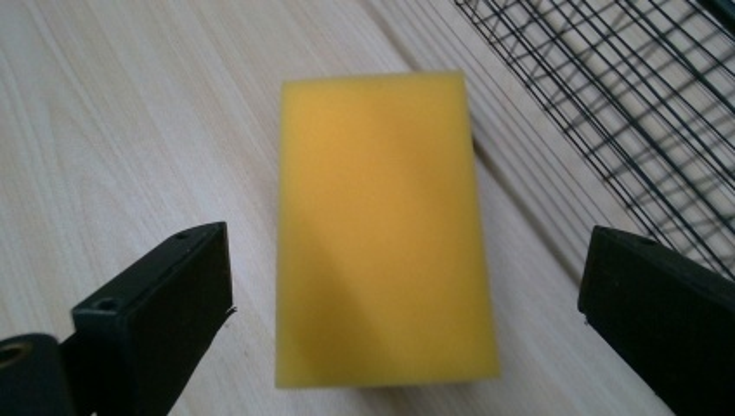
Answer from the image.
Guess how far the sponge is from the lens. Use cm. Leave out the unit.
12.7
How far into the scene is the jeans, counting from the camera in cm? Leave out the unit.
Not in frame
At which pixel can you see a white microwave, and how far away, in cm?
No white microwave in this image
